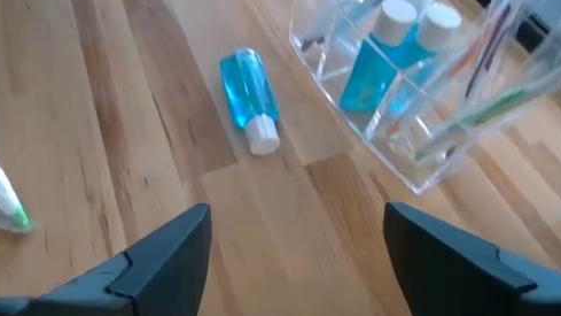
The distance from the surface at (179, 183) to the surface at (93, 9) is 8.0 inches.
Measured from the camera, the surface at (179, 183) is 10.1 inches away.
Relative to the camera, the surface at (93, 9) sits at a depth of 13.3 inches.
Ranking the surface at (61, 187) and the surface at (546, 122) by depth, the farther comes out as the surface at (546, 122).
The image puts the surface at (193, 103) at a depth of 11.7 inches.
